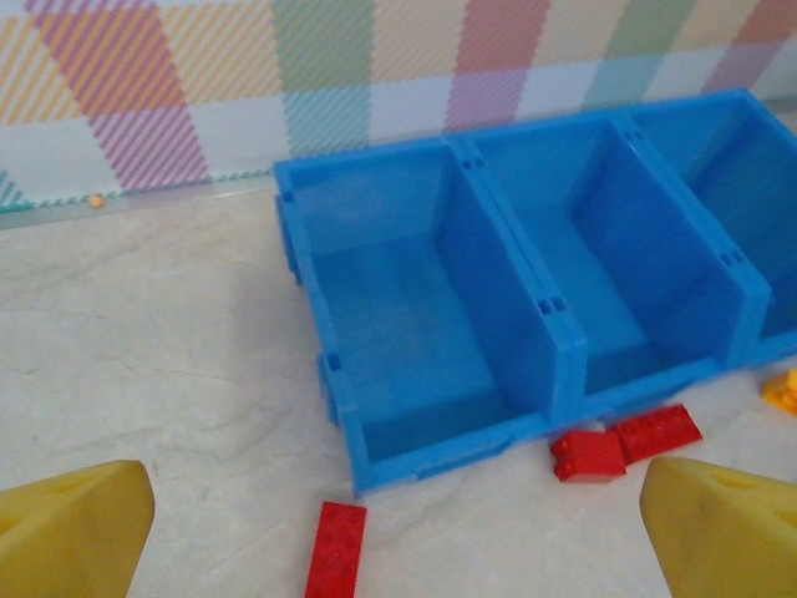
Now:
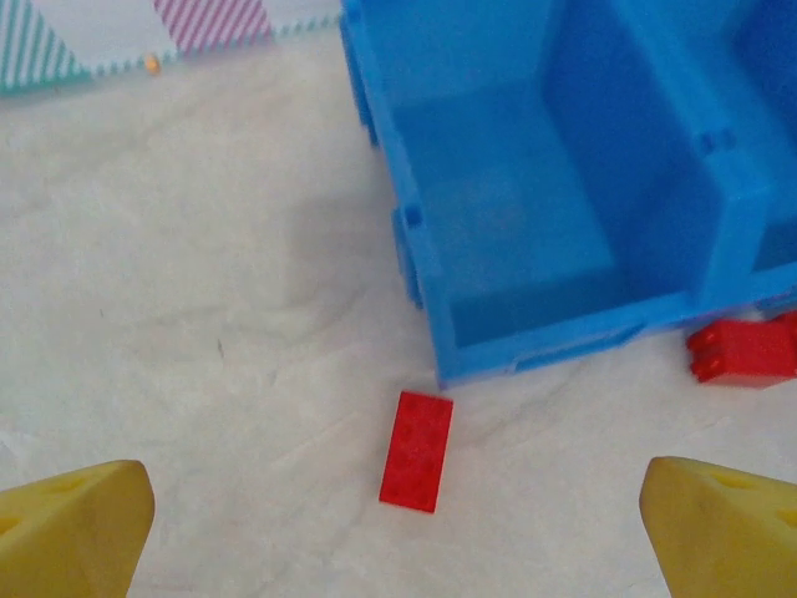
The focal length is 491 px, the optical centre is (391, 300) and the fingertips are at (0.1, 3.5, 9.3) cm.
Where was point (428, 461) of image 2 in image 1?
[345, 565]
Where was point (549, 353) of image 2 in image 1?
[444, 463]
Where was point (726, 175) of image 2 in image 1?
[557, 330]
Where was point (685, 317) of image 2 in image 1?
[543, 431]
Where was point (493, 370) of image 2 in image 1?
[399, 481]
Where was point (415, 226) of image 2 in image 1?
[335, 370]
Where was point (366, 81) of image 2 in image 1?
[296, 246]
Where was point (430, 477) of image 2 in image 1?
[347, 580]
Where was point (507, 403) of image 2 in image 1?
[412, 507]
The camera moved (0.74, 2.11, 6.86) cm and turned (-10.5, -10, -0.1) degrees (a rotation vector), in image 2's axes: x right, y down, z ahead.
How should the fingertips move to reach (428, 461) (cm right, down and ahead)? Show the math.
Match in image 1: (345, 565)
Lens distortion: small
With the camera's turn undone = (345, 565) rotated by (10.5, 10, 0.1) degrees = (431, 458)
Parallax in x = 431 - 428 = 3 px, too small to triangulate
Estimated depth ≈ 27.3 cm
Right of the camera = (x - centre x) × depth / focal length = (428 - 391) × 27.3 / 491 = 2.1 cm
Down from the camera = (y - centre y) × depth / focal length = (461 - 300) × 27.3 / 491 = 9.0 cm
From the fingertips = (right, down, depth) - fingertips = (2.1, 9.0, 27.3) - (0.1, 3.5, 9.3) = (2.0, 5.5, 18.0) cm
Between the fingers? no
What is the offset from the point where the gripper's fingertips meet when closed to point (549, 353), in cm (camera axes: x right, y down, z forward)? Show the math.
Match in image 1: (444, 463)
Lens distortion: small
With the camera's turn undone = (444, 463) rotated by (10.5, 10, 0.1) degrees = (529, 372)
Parallax in x = 529 - 549 = -20 px
Pixels from centre = 529 - 391 = 138 px
Depth = (focal length × move right - pixels from centre × move ahead) / parallax = (491 × 0.74 - 138 × 6.86) / (-20) = (363.34 - 946.68) / (-20) = -583.34 / (-20) = 29.2 cm
Right of the camera = (x - centre x) × depth / focal length = (549 - 391) × 29.2 / 491 = 9.4 cm
Down from the camera = (y - centre y) × depth / focal length = (353 - 300) × 29.2 / 491 = 3.2 cm
From the fingertips = (right, down, depth) - fingertips = (9.4, 3.2, 29.2) - (0.1, 3.5, 9.3) = (9.3, -0.3, 19.9) cm
Between the fingers? no
